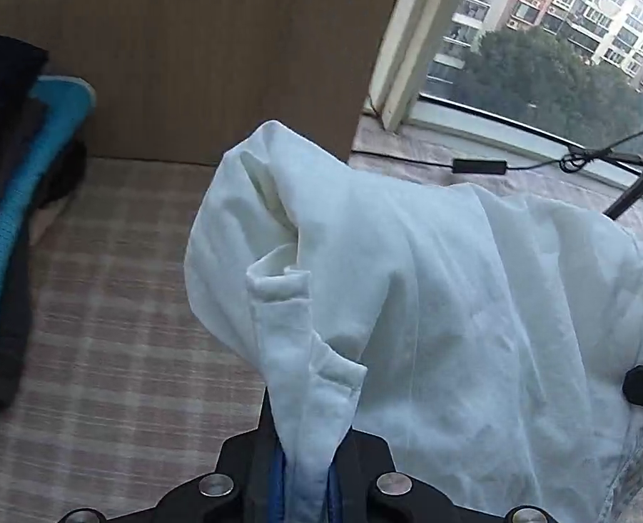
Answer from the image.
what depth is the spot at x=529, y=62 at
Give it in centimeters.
Around 52 centimeters
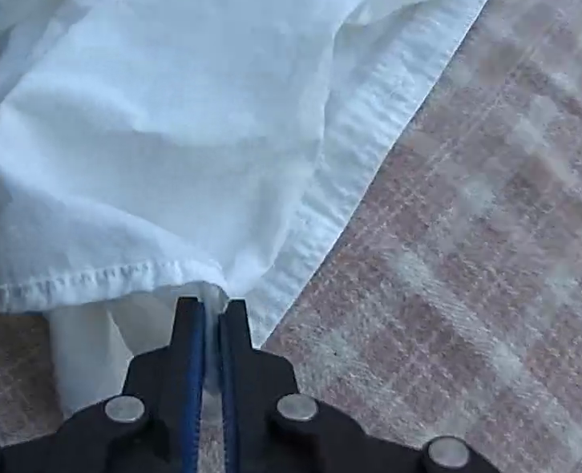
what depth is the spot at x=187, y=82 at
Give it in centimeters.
Around 17 centimeters
